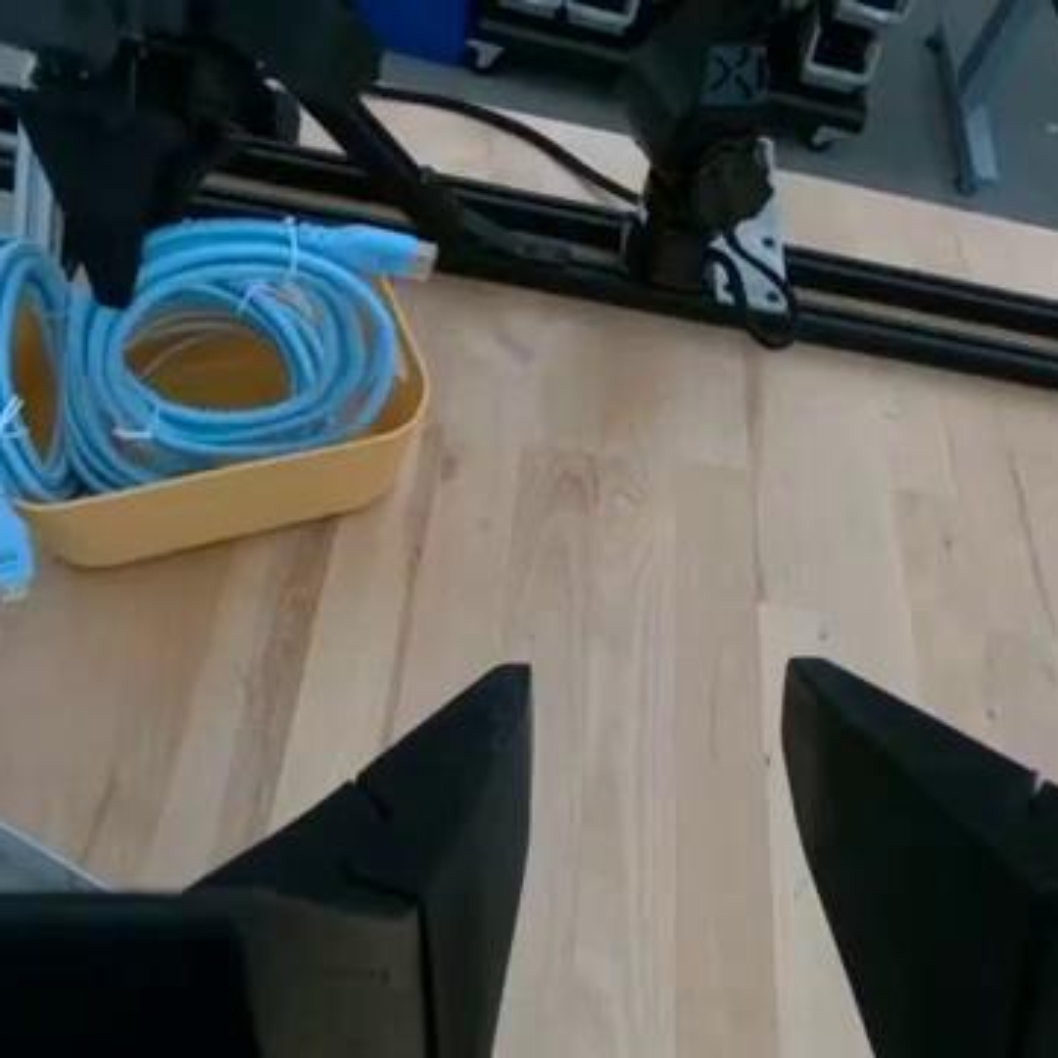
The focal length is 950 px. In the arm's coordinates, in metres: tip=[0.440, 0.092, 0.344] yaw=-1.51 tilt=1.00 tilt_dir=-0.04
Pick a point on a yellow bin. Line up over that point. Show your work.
Yellow bin: at (251, 468)
Spot straight below the gripper: below the picture
Offset right in the picture ≈ -0.115 m
Offset up in the picture ≈ 0.233 m
Picture right, in the arm's axes = (cos(yaw), sin(yaw)) = (cos(-1.51), sin(-1.51)) = (0.061, -0.998)
Picture up, in the arm's axes = (-sin(yaw), cos(yaw)) = (0.998, 0.061)
Move = offset right * picture right + offset up * picture up = -0.115 * (0.061, -0.998) + 0.233 * (0.998, 0.061) = (0.226, 0.129) m
Target = tip + move = (0.440, 0.092) + (0.226, 0.129) = (0.666, 0.221) m
Length of the move = sqrt(0.226^2 + 0.129^2) = 0.260 m
Lined up before the move (within 0.02 m)? 0.260 >= 0.02, so no
